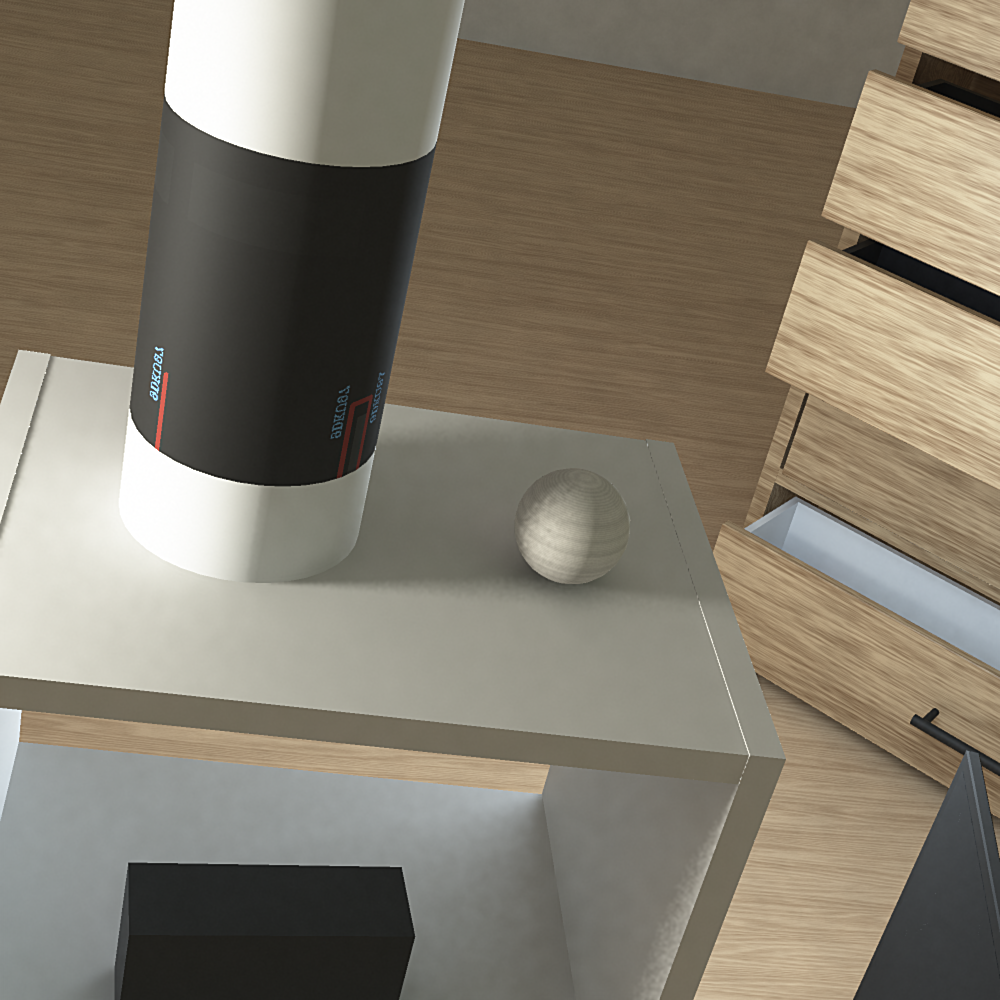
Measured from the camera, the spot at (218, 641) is 21.7 inches away.
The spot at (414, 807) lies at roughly 32.0 inches from the camera.
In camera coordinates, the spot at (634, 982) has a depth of 25.6 inches.
